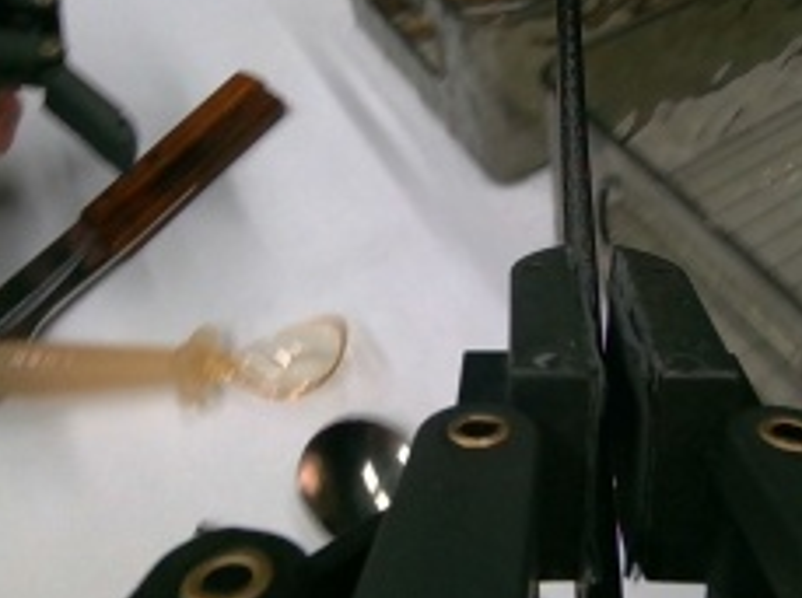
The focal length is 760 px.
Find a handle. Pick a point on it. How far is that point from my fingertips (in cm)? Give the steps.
Where the fingertips would meet: pixel (573, 310), depth ≈ 11.2 cm
Handle: pixel (229, 120), depth ≈ 33.0 cm
Forward = object depth - fingertip depth = 33.0 - 11.2 = 21.8 cm
Right of the fingertips ≈ -13.2 cm
Down from the fingertips ≈ -6.6 cm
Total distance = sqrt(forward^2 + right^2 + down^2) = sqrt(21.8^2 + (-13.2)^2 + (-6.6)^2) = 26.3 cm
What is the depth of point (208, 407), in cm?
24.9
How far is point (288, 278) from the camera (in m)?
0.28
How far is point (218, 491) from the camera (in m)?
0.23
